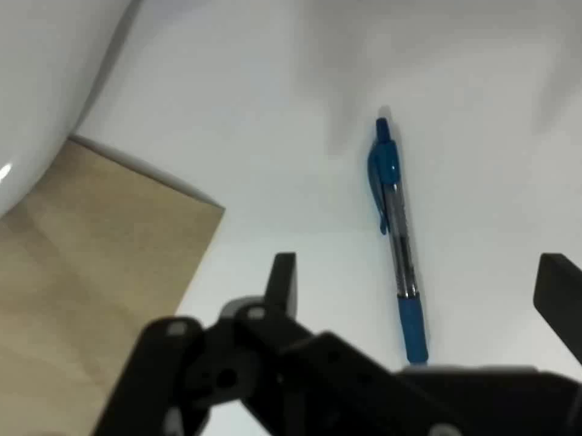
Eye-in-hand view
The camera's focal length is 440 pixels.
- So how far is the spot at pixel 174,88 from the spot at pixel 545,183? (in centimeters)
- My estimate is 18.2 centimeters.
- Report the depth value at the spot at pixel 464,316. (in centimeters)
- Around 23.1 centimeters.
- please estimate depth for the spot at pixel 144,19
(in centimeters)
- Approximately 19.1 centimeters.
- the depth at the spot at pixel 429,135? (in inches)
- Somewhere near 8.1 inches.
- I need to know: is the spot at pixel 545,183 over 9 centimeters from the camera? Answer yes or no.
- Yes
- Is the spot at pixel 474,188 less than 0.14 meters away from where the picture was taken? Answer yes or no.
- No
